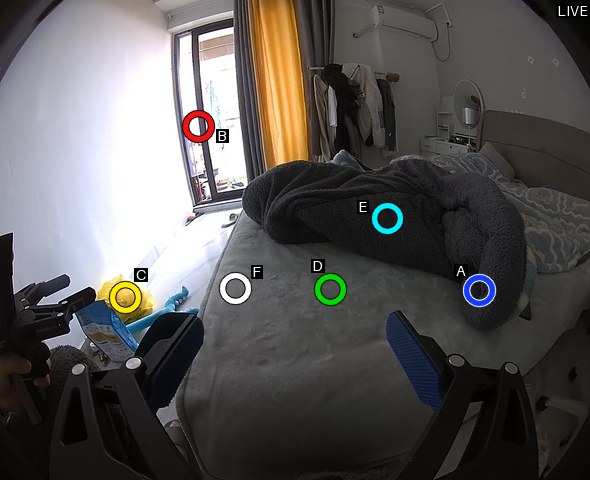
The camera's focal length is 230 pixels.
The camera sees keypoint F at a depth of 424 mm.
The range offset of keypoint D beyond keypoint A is 133 mm.
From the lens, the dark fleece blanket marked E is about 467 mm away.
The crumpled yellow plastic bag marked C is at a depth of 908 mm.
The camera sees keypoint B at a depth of 2103 mm.
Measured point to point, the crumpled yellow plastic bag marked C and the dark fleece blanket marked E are 1203 mm apart.
